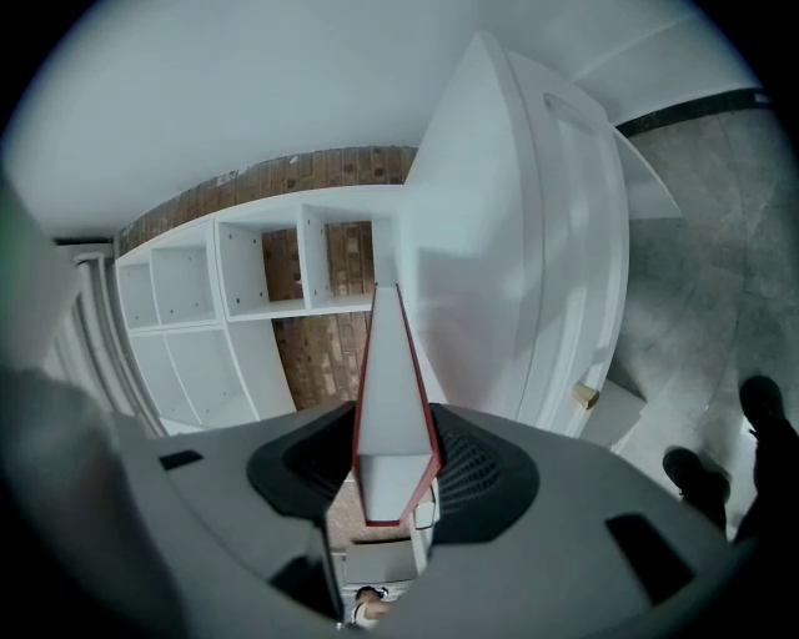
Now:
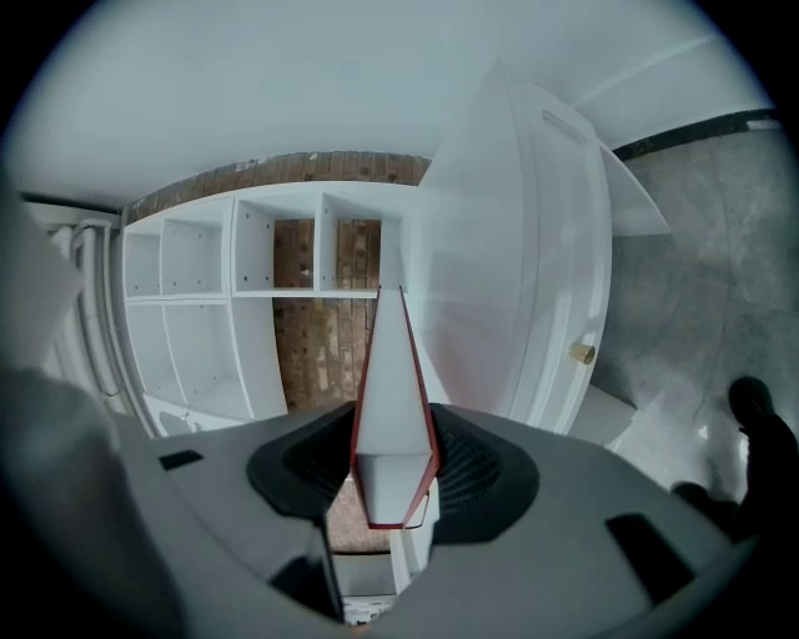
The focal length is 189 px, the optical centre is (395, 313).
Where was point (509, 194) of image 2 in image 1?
[505, 219]
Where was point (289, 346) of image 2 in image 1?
[292, 355]
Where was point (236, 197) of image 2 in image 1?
[216, 220]
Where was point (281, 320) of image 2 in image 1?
[282, 331]
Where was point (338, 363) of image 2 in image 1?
[343, 368]
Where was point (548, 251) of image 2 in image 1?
[553, 295]
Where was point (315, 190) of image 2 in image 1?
[294, 202]
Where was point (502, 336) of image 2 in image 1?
[494, 389]
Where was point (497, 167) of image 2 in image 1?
[488, 179]
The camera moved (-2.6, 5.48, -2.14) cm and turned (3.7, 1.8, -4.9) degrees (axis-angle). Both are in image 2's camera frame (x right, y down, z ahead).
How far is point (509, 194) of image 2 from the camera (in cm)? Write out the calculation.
Match in image 1: (505, 219)
Lens distortion: too large to triangulate
Depth ~ 13.1 cm
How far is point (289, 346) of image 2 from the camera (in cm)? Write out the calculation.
Match in image 1: (292, 355)
Lens distortion: too large to triangulate
Depth ~ 77.2 cm
